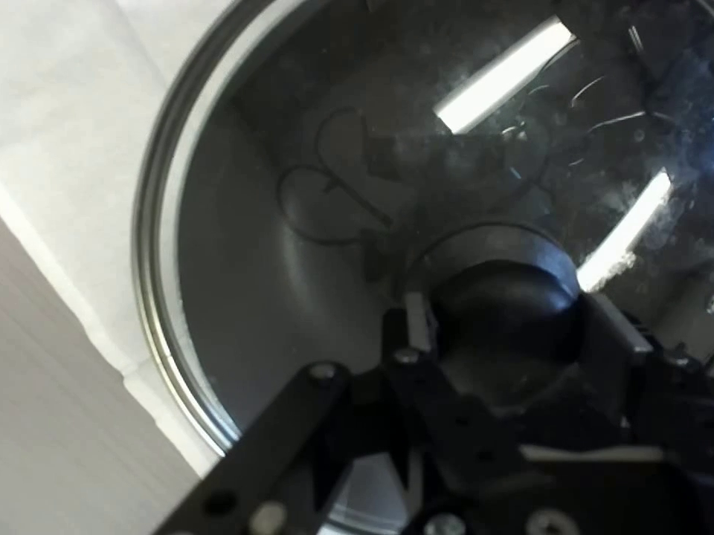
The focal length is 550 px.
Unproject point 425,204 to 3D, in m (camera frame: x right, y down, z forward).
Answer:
(0.026, -0.023, 0.201)

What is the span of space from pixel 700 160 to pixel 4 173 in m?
0.363

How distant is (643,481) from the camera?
0.088 m

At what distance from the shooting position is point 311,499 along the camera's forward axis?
101 millimetres

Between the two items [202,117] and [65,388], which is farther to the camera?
[65,388]

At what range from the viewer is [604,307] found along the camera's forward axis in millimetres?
150

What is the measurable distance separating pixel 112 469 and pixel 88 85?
248 millimetres

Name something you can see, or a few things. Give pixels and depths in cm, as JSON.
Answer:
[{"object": "dark knob", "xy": [502, 286], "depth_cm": 15.3}]

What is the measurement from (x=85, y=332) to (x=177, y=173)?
0.211 meters

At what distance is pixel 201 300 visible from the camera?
8.22 inches

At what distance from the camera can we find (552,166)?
0.197 metres

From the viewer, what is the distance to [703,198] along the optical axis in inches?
7.72

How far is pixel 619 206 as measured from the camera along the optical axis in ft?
0.648

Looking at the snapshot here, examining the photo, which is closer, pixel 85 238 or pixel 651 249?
pixel 651 249

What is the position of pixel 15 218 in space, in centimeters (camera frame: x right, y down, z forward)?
(-20.2, -2.9, 34.5)

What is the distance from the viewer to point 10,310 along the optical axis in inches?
14.28

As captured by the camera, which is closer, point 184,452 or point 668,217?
point 668,217

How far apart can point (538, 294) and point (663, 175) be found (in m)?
0.088
